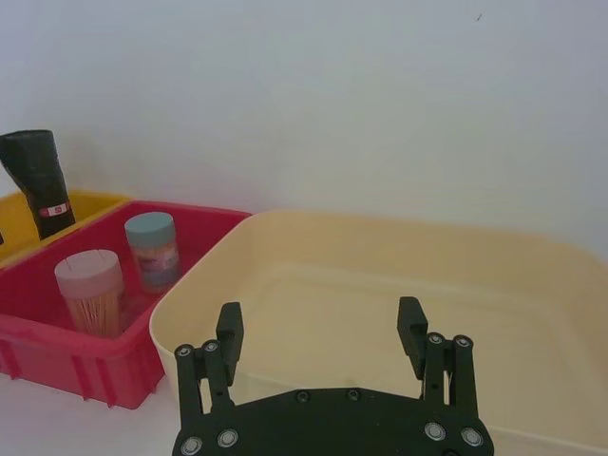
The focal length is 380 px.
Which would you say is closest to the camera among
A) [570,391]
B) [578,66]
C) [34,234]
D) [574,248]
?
[570,391]

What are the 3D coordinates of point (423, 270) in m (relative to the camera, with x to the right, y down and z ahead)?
(0.132, 0.046, 0.406)

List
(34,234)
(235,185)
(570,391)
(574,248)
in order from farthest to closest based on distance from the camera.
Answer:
(34,234), (235,185), (574,248), (570,391)

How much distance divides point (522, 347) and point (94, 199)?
0.529 m

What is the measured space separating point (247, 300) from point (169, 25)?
0.306m

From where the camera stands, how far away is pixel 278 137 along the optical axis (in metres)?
0.417

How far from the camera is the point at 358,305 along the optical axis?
39.3 centimetres

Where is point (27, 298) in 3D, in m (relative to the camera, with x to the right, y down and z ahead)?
(-0.262, 0.067, 0.354)

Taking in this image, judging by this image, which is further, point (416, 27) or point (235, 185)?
point (235, 185)

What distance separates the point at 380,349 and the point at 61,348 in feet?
0.816

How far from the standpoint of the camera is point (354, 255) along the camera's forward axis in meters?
0.432

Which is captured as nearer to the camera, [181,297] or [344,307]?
[181,297]

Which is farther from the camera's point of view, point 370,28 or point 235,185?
point 235,185

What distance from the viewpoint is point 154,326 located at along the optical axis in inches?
10.03

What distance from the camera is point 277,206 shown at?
455mm

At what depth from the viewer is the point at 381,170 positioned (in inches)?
15.79

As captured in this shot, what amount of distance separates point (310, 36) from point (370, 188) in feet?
0.545

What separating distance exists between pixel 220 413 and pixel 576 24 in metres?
0.389

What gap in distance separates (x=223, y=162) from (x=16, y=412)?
30.3cm

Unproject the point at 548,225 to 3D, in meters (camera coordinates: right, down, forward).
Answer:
(0.251, -0.003, 0.377)

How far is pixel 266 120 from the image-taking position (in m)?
0.412

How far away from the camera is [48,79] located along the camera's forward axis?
468 millimetres

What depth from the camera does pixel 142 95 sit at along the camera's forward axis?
17.38 inches
